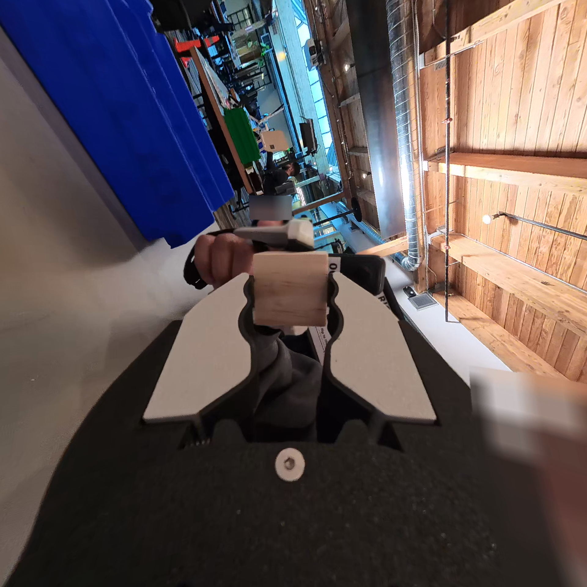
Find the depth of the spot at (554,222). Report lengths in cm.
255 centimetres

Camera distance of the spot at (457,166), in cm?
308 centimetres

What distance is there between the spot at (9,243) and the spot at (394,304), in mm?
770 millimetres

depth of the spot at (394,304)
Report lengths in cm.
75 centimetres

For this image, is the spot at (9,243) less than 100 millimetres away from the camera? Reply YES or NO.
NO

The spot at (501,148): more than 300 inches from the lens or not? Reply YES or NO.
NO

